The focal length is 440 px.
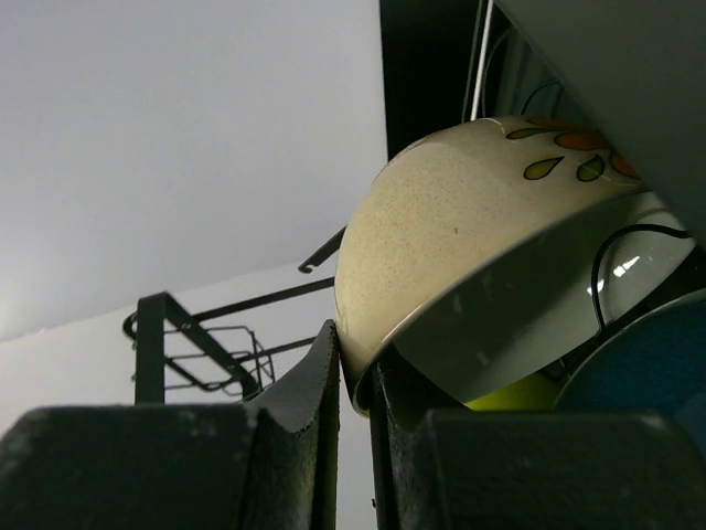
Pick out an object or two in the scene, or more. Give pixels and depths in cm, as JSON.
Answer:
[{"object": "speckled tan bowl", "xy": [441, 221], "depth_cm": 10.7}]

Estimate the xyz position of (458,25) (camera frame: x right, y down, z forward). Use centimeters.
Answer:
(4.4, -11.2, 19.7)

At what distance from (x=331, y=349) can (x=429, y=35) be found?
0.154m

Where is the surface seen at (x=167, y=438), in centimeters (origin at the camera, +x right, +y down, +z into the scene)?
(-1.5, 1.3, 3.3)

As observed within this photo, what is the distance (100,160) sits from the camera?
60.7 centimetres

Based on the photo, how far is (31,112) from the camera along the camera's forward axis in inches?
20.73

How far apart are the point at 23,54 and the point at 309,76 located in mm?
322

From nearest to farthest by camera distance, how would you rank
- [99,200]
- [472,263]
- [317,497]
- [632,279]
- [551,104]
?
[317,497] < [472,263] < [632,279] < [551,104] < [99,200]

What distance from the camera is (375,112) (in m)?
0.663

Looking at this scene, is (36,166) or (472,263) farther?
(36,166)

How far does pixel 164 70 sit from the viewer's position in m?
0.525

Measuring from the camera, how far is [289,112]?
62.4 centimetres

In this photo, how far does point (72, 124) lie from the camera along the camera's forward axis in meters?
0.552

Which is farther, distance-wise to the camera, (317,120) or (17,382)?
(17,382)

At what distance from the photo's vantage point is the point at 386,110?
224mm

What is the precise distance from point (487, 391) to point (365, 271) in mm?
104

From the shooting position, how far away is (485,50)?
213 millimetres

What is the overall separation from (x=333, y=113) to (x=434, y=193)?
0.578 metres
